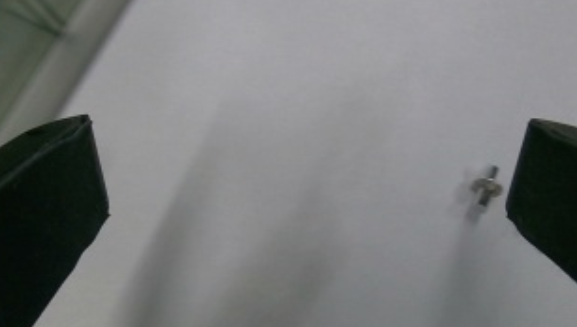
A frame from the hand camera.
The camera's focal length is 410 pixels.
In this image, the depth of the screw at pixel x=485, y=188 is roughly fourteen centimetres.
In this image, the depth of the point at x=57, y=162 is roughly seven centimetres.
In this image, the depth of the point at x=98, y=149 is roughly thirteen centimetres.
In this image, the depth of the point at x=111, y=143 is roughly thirteen centimetres.
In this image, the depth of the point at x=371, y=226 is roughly fourteen centimetres.
